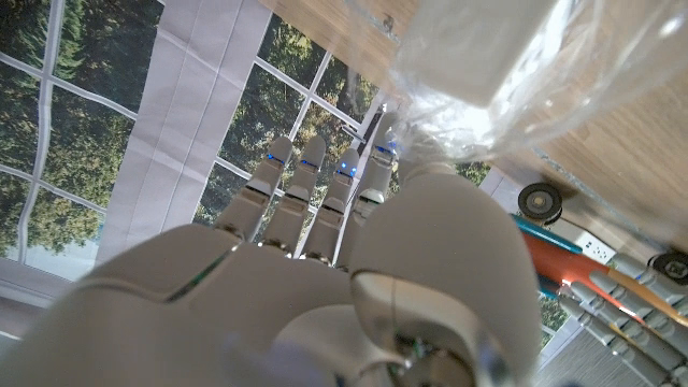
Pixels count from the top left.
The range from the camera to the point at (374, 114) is 50.4 cm.
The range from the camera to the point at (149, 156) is 47.7 cm.
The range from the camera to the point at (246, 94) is 46.5 cm.
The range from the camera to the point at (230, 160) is 49.6 cm.
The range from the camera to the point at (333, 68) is 46.7 cm.
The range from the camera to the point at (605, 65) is 11.8 cm.
